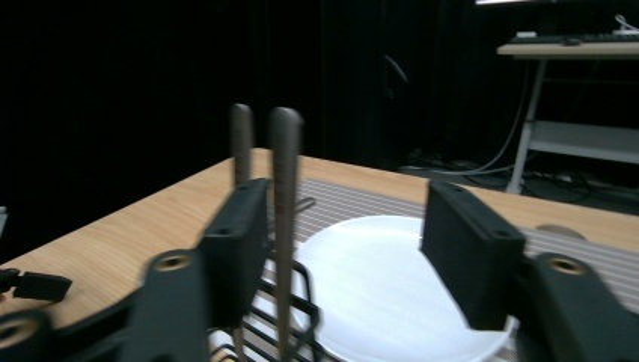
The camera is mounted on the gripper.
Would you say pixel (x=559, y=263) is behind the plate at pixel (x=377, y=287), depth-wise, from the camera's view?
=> No.
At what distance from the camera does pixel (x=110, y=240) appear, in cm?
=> 42.2 cm.
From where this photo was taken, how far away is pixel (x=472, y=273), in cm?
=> 7.4 cm.
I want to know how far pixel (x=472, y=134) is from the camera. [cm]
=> 190.7 cm.
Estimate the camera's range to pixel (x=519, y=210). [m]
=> 0.420 m.
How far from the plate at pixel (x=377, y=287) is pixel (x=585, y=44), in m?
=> 1.290 m.
